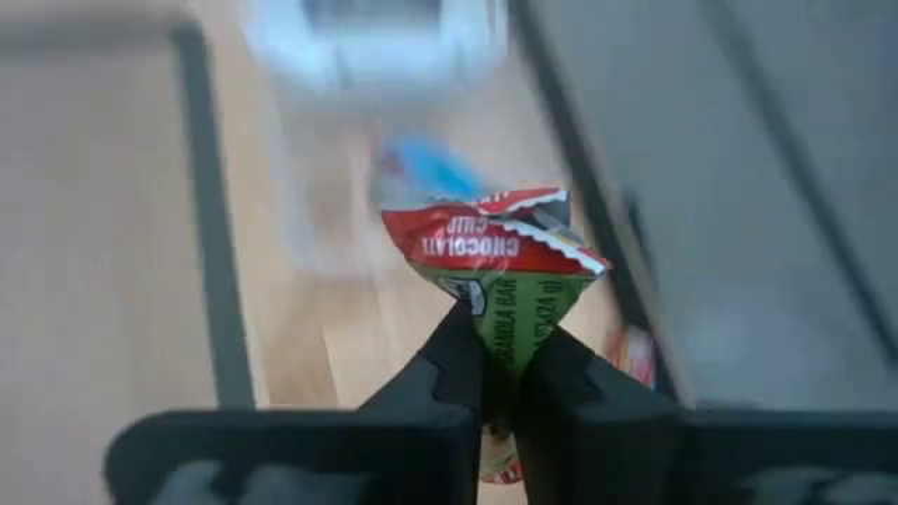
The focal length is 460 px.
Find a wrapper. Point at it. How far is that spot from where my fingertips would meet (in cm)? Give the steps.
Where the fingertips would meet: pixel (491, 327), depth: about 10.9 cm
Wrapper: pixel (487, 243), depth: about 8.1 cm
Ahead = object depth - fingertip depth = 8.1 - 10.9 = -2.8 cm
Right of the fingertips: about -0.3 cm
Down from the fingertips: about -2.0 cm
Straight-line distance = sqrt(ahead^2 + right^2 + down^2) = sqrt((-2.8)^2 + (-0.3)^2 + (-2.0)^2) = 3.5 cm
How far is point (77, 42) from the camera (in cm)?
38.6
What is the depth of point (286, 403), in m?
0.335
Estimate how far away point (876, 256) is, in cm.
146.4
